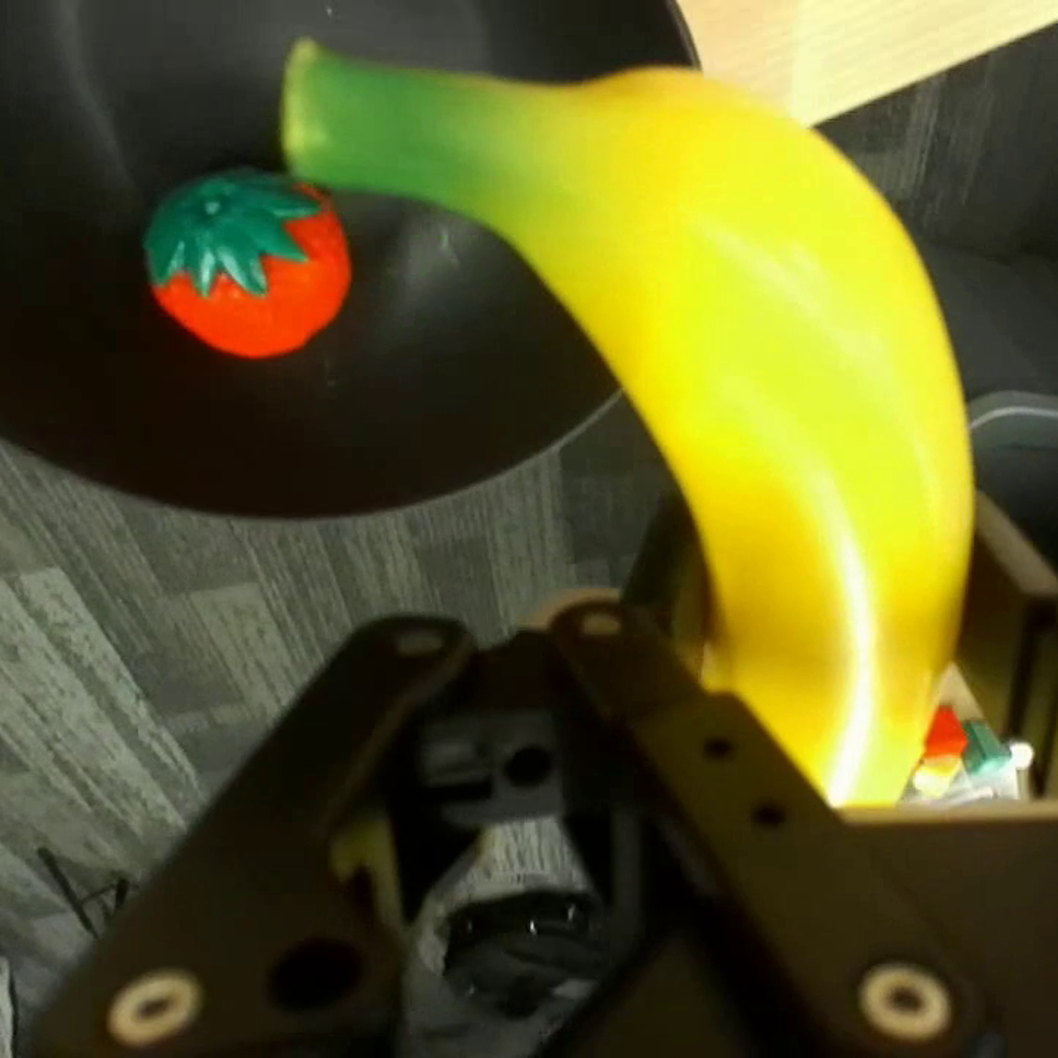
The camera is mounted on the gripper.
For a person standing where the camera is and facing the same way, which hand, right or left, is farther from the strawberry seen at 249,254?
right
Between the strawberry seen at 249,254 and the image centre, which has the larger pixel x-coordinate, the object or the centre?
the centre
